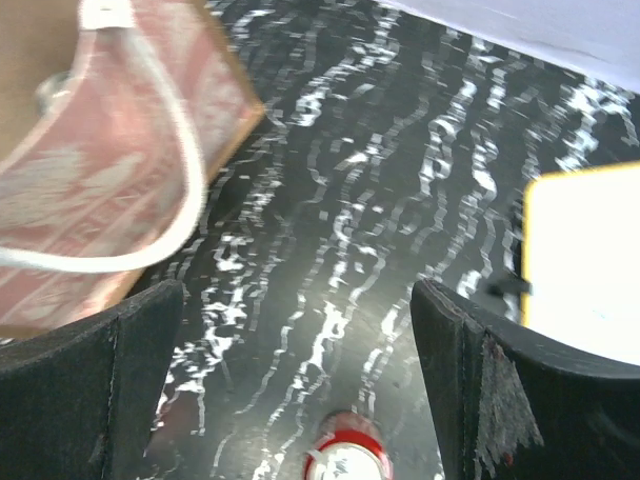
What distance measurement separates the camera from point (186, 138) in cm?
31.0

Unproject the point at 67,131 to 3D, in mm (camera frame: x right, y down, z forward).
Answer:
(-146, -63, 238)

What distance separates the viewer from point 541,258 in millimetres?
392

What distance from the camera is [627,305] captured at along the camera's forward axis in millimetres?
340

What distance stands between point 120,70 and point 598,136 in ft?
1.58

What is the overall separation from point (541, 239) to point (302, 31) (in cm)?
37.8

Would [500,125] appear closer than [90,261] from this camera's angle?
No

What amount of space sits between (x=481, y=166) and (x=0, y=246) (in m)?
0.44

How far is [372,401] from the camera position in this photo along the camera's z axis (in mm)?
401

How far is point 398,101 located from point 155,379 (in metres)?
0.44

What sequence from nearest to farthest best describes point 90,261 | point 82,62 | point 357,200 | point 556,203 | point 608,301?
point 82,62 < point 90,261 < point 608,301 < point 556,203 < point 357,200

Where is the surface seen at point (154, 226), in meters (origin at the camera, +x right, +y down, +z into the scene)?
(-0.167, -0.013, 0.417)

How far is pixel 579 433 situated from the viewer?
0.06 metres

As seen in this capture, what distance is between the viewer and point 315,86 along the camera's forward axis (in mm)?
501

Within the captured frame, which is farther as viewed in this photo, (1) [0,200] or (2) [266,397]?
(2) [266,397]

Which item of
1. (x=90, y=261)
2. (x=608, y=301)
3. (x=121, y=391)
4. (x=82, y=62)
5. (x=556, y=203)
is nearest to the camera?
(x=121, y=391)

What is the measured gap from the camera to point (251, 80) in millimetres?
510

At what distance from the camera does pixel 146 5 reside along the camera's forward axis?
0.28 m

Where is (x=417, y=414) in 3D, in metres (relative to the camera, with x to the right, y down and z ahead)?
(0.093, 0.167, 0.395)

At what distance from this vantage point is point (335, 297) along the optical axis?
1.413 ft

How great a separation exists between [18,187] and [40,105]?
221 millimetres

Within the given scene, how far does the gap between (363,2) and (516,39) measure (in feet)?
0.64
